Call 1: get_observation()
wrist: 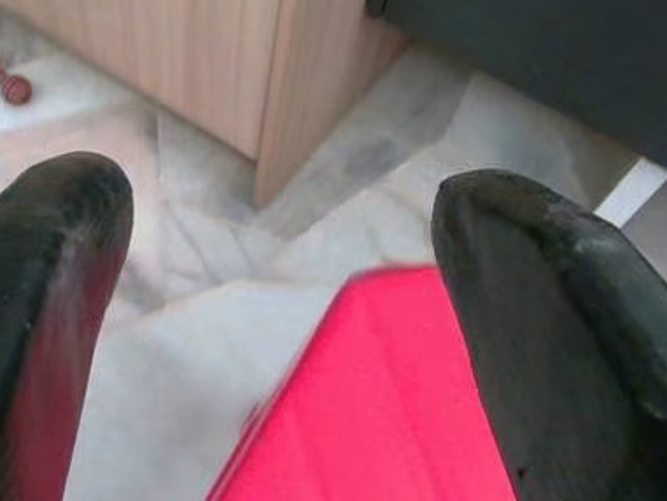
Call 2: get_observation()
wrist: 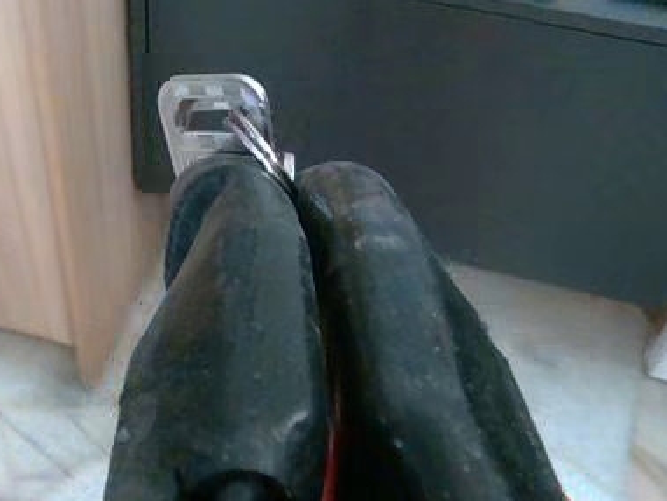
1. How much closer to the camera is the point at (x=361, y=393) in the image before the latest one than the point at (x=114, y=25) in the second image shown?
0.367 metres.
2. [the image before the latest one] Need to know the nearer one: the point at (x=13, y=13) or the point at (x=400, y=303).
The point at (x=400, y=303).
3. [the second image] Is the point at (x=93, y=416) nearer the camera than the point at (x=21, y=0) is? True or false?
False.
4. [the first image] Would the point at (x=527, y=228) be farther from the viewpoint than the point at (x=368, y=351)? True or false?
False.
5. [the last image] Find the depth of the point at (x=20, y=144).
0.633 metres.
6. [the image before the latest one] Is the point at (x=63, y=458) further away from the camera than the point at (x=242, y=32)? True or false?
False.
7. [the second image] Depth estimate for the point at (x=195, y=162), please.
0.103 metres.
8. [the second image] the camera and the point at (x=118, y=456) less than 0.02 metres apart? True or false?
False.
